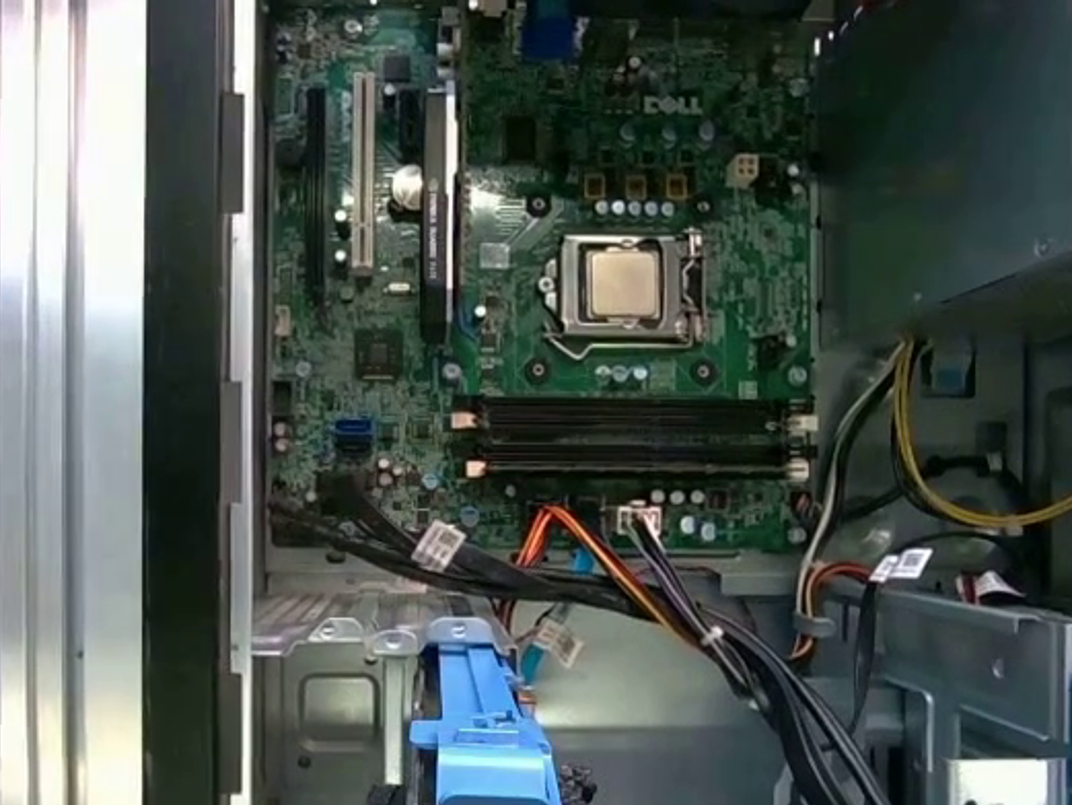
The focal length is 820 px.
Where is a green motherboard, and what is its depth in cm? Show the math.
Pixel: (622, 256)
Opposite edges: (272, 277), (809, 277)
Size in pixels = 809 - 272 = 537 px
True size ≈ 24.2 cm
Distance from the camera = focal length × true size / size in pixels = 820 × 24.2 / 537 = 37.0 cm
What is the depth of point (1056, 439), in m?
0.36
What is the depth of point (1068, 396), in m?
0.35
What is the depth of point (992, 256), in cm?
26.2
